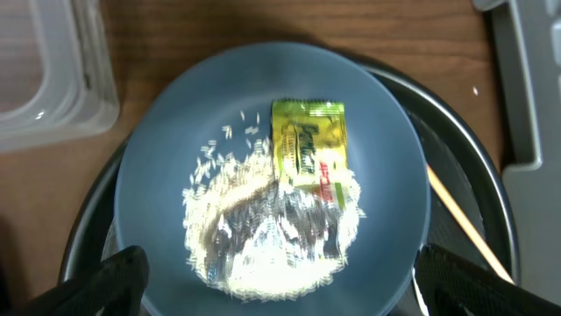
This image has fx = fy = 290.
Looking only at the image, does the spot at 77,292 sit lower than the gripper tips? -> yes
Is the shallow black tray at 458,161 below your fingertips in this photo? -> no
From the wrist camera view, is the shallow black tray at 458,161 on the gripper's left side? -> no
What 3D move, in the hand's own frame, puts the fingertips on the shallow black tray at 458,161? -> 16.2 cm to the right, 4.4 cm down, 16.2 cm forward
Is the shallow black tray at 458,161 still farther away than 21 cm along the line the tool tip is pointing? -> no
